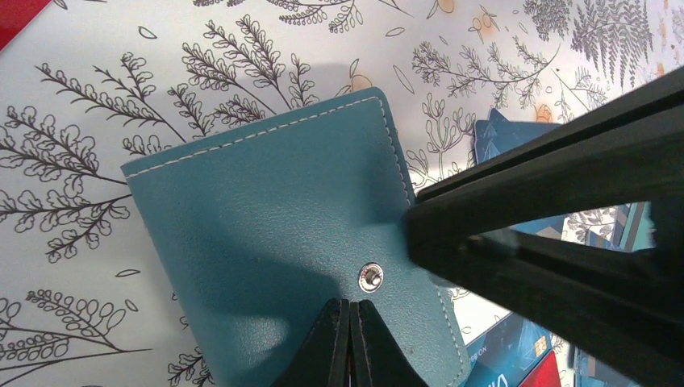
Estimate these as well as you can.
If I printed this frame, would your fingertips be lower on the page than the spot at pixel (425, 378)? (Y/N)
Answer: N
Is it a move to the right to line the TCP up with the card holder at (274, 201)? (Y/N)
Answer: N
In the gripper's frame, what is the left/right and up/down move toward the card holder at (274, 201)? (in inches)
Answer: 0.7 inches left, 1.3 inches up
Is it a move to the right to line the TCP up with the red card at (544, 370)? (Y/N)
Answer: Y
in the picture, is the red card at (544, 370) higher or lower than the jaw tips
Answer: lower
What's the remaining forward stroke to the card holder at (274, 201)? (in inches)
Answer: 0.2 inches
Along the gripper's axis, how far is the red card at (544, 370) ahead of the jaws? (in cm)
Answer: 5.8 centimeters
